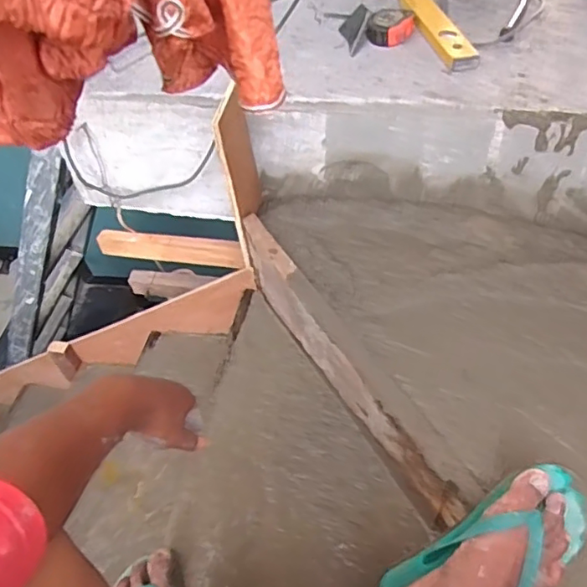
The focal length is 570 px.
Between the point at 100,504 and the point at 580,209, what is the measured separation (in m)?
1.112

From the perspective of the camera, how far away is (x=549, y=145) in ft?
3.018

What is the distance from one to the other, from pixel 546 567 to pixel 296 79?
0.835 meters

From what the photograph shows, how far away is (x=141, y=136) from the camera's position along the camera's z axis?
1094mm

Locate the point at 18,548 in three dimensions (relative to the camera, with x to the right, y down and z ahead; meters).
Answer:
(-0.164, 0.152, 0.342)

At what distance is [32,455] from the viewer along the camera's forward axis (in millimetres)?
406

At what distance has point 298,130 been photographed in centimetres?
101.2

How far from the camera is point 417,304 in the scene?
2.856ft

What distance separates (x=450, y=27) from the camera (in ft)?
3.348

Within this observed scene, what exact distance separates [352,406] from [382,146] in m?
0.456

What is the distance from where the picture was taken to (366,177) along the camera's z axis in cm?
105.1

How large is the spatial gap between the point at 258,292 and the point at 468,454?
0.559 meters

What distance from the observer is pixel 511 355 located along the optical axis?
813 millimetres

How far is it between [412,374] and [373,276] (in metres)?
0.211

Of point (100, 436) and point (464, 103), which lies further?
point (464, 103)

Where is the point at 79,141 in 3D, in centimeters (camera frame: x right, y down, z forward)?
(-42.1, -29.8, 112.4)

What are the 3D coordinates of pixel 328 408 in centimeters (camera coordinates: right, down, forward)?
(6.0, 19.4, 97.1)

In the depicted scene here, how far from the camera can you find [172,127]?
1066 mm

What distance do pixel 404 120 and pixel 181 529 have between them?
2.471 ft

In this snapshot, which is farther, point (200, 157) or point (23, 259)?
point (23, 259)

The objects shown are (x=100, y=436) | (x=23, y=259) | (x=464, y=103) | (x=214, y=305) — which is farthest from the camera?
(x=23, y=259)

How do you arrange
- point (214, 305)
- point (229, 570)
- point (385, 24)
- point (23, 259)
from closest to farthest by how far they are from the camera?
point (229, 570) < point (385, 24) < point (214, 305) < point (23, 259)

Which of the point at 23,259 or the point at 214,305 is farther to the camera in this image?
the point at 23,259
